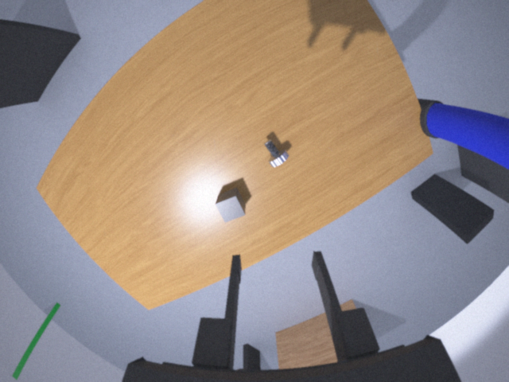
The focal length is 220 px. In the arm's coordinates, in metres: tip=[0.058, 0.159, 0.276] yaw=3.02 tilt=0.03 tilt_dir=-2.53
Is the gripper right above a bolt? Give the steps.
Bolt: at (276, 154)
Going straight down, the gripper lands at: (259, 151)
Error right in the image: about 0.029 m
Error up in the image: about -0.001 m
Image right, in the arm's axes = (cos(yaw), sin(yaw)) = (cos(3.02), sin(3.02)) = (-0.993, 0.121)
Image up, in the arm's axes = (-sin(yaw), cos(yaw)) = (-0.121, -0.993)
Move = error right * image right + error up * image up = 0.029 * (-0.993, 0.121) + (-0.001) * (-0.121, -0.993) = (-0.029, 0.005) m
New position = tip + move = (0.058, 0.159) + (-0.029, 0.005) = (0.029, 0.164) m
Length of the move = sqrt((-0.029)^2 + 0.005^2) = 0.029 m
Lined up (within 0.02 m)? 0.029 >= 0.02, so no
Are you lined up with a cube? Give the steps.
Cube: at (231, 204)
Going straight down, the gripper lands at: (259, 151)
Error right in the image: about -0.058 m
Error up in the image: about -0.089 m
Image right, in the arm's axes = (cos(yaw), sin(yaw)) = (cos(3.02), sin(3.02)) = (-0.993, 0.121)
Image up, in the arm's axes = (-sin(yaw), cos(yaw)) = (-0.121, -0.993)
Move = error right * image right + error up * image up = -0.058 * (-0.993, 0.121) + (-0.089) * (-0.121, -0.993) = (0.068, 0.081) m
New position = tip + move = (0.058, 0.159) + (0.068, 0.081) = (0.126, 0.240) m
Length of the move = sqrt(0.068^2 + 0.081^2) = 0.106 m
Lined up (within 0.02 m)? 0.106 >= 0.02, so no
